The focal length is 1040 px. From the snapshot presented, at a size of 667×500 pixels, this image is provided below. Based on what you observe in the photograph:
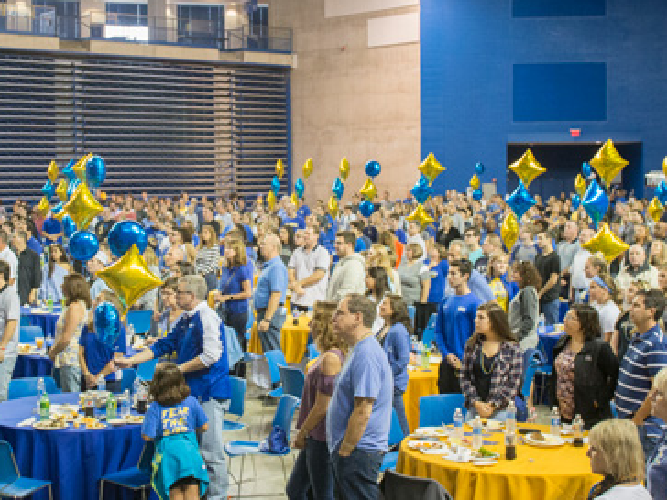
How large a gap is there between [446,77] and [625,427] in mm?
23303

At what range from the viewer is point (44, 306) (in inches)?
470

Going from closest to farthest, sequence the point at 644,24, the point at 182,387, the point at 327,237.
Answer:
1. the point at 182,387
2. the point at 327,237
3. the point at 644,24

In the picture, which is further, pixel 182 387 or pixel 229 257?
pixel 229 257

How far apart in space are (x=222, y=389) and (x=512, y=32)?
68.9ft

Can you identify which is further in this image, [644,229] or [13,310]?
[644,229]

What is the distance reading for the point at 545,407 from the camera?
10100 millimetres

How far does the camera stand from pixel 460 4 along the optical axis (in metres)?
26.8

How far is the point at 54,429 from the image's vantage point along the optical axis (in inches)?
267

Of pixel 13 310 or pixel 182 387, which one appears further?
pixel 13 310

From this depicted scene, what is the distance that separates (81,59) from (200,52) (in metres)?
3.46

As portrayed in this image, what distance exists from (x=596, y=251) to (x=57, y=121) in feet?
57.4

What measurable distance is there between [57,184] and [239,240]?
8.76 meters

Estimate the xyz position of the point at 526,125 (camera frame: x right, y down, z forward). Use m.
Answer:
(4.95, -3.22, 26.94)

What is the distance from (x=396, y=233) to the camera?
1622 centimetres

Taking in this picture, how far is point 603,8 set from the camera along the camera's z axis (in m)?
26.3

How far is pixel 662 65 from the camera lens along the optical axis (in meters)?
26.2

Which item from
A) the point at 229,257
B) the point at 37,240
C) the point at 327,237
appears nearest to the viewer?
the point at 229,257

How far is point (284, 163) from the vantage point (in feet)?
102

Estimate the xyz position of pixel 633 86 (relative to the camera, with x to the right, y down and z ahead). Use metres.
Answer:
(7.51, -4.12, 26.44)

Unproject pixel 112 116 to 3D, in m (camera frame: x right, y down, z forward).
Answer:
(-5.74, -3.48, 26.52)

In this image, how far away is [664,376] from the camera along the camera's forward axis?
16.4 ft

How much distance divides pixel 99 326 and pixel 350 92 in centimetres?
2190
